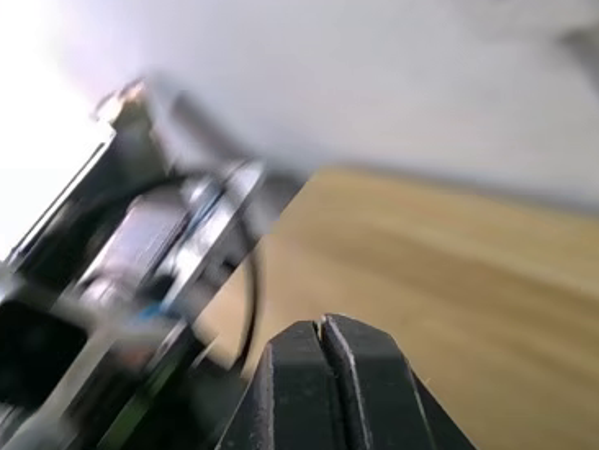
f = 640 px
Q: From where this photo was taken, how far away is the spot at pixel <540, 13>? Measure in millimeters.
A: 314 mm
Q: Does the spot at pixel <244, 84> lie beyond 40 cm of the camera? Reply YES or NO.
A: YES
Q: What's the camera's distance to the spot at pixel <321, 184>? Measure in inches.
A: 31.3 in
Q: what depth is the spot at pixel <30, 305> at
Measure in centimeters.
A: 19.9 cm
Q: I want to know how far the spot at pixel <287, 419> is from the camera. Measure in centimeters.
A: 6.8 cm
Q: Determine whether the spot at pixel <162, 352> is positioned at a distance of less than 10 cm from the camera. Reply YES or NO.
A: NO
